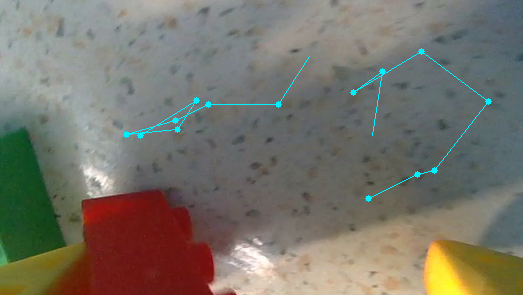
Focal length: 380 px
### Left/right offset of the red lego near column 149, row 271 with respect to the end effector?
left: 2.3 centimetres

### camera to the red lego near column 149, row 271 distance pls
approximately 7.1 centimetres

